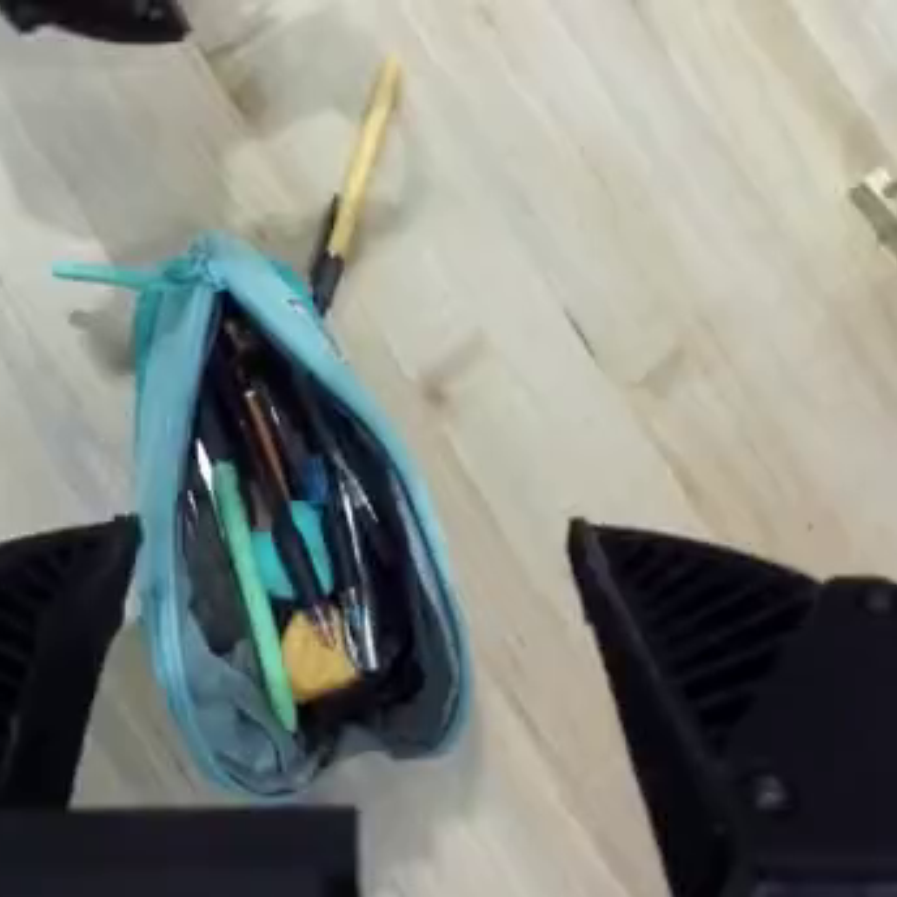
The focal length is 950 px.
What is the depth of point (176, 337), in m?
0.367
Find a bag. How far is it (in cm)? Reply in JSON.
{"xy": [262, 760], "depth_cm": 36.1}
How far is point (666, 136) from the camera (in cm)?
51.2
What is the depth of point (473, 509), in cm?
45.4
